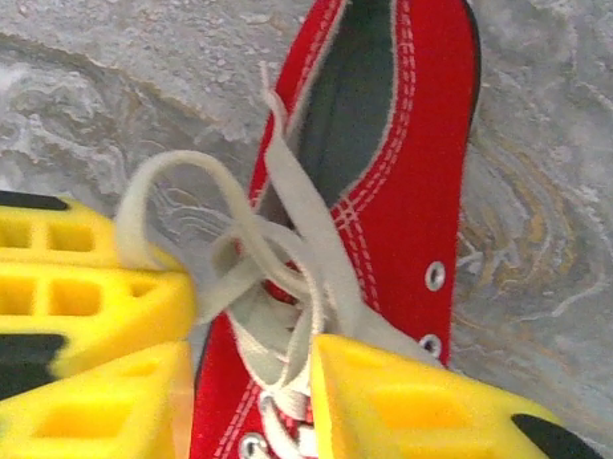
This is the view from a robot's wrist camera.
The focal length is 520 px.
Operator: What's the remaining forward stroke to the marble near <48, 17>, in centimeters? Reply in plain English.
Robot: In the gripper's forward direction, the gap from the tips to the marble near <48, 17> measures 22 cm.
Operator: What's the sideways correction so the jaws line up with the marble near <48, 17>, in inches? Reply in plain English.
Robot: The arm's lateral step to align the jaws with the marble near <48, 17> is 4 in to the left.
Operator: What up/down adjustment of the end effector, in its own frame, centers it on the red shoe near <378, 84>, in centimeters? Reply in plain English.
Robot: The up/down offset of the red shoe near <378, 84> from the tool axis, in gripper coordinates, is 3 cm up.
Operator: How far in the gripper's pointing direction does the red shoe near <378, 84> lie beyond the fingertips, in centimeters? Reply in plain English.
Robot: The remaining forward travel before the fingers are even with the red shoe near <378, 84> is 7 cm.
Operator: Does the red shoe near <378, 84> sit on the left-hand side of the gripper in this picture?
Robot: no
